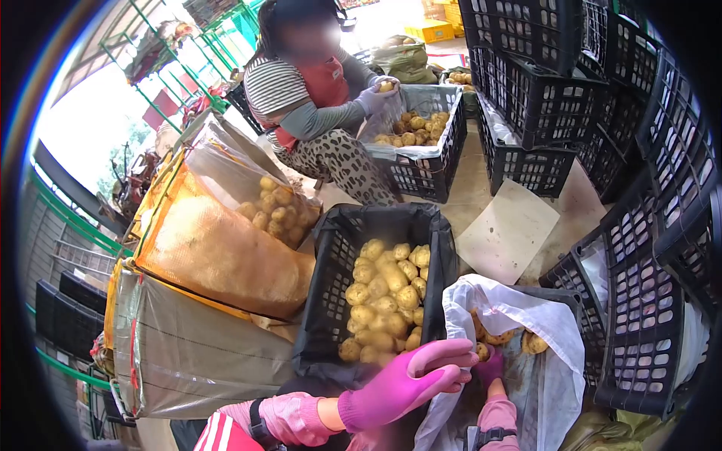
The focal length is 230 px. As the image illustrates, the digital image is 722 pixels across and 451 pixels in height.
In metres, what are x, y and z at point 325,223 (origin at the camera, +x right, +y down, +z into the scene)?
(-0.139, -0.059, 0.692)

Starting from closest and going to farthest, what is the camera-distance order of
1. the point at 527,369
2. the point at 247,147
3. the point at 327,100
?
the point at 527,369
the point at 327,100
the point at 247,147

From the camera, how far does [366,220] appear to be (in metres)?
0.707

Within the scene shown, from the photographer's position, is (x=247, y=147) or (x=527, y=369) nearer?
(x=527, y=369)

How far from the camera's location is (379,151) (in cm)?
76.8

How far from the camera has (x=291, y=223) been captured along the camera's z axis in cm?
92.6

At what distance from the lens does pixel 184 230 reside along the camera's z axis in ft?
1.247

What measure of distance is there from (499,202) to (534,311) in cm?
53.6

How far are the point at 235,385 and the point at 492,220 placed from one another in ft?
3.235

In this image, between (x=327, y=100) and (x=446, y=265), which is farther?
(x=327, y=100)

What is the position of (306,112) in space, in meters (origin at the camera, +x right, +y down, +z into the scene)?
(-0.197, -0.395, 0.599)

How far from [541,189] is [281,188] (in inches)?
42.33

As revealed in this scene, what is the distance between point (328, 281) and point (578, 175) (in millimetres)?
1178

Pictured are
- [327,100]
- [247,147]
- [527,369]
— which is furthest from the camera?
[247,147]

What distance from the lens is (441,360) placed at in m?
0.234

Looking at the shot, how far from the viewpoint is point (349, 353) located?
0.713 m

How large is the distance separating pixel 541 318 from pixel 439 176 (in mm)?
585

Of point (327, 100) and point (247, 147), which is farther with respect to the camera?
point (247, 147)

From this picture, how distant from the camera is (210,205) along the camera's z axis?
1.462 ft

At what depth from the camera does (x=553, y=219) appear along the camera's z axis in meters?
0.687

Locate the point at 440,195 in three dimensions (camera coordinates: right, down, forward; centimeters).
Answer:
(27.6, -19.1, 87.8)

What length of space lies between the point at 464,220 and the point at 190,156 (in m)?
0.951

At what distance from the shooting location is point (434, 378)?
201 millimetres
